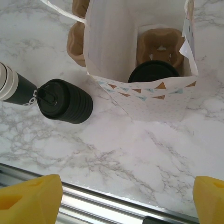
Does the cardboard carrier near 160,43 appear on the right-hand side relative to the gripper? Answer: yes
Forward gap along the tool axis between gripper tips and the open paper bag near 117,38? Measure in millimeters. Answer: 270 millimeters
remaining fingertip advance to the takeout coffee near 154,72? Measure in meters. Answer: 0.223 meters
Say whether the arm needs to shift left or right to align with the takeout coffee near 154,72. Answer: right
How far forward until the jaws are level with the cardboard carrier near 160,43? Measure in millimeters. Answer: 413 millimeters
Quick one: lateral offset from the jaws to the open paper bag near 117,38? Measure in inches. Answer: 0.7 inches left
